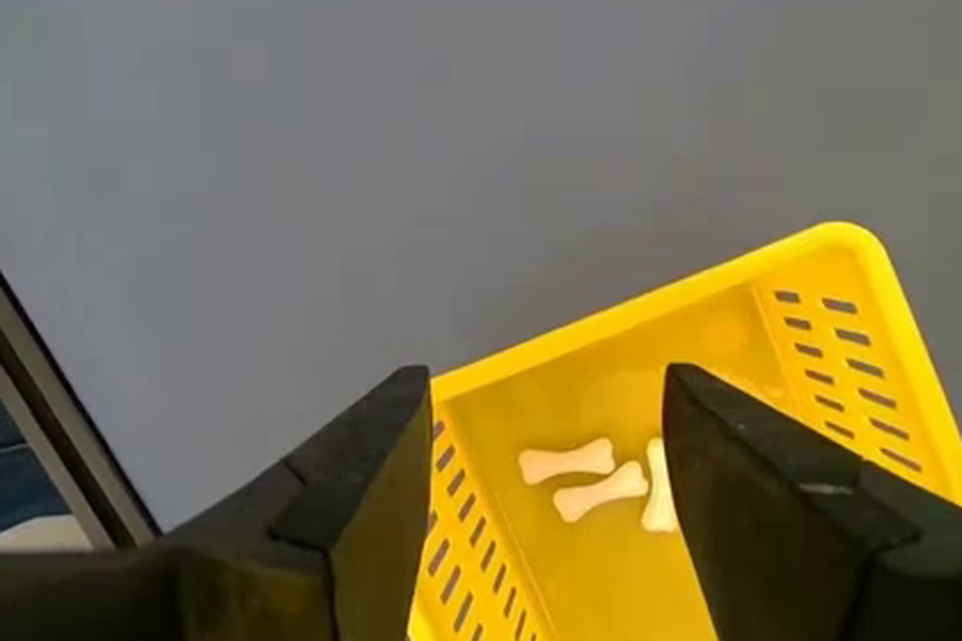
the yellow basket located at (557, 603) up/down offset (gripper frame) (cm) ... down: 10.5
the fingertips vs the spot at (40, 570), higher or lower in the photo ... higher
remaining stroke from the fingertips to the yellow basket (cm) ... 6.9
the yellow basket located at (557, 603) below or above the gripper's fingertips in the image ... below
